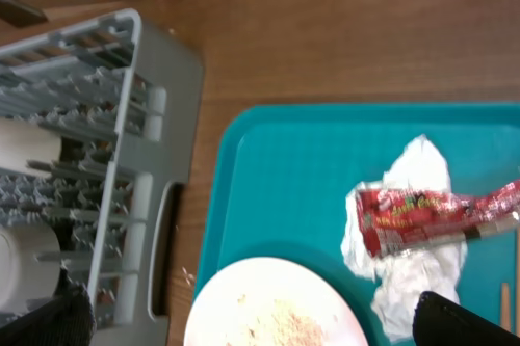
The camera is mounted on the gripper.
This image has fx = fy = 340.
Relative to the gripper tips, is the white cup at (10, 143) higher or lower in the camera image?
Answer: higher
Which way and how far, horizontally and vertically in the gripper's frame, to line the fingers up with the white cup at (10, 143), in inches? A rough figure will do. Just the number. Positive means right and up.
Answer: -12, -2
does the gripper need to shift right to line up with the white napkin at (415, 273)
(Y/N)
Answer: Y
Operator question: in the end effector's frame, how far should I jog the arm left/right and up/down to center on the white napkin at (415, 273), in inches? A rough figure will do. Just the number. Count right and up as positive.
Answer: 5, -4
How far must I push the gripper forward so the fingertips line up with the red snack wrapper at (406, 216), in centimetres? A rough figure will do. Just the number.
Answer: 15
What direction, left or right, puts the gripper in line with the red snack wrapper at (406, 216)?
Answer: right
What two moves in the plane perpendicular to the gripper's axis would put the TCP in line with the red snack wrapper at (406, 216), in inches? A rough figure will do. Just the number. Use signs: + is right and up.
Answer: 5, -2
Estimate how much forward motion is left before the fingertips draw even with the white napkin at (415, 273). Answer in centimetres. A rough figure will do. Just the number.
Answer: 13
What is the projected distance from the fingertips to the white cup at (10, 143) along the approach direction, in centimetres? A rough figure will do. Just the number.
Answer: 31
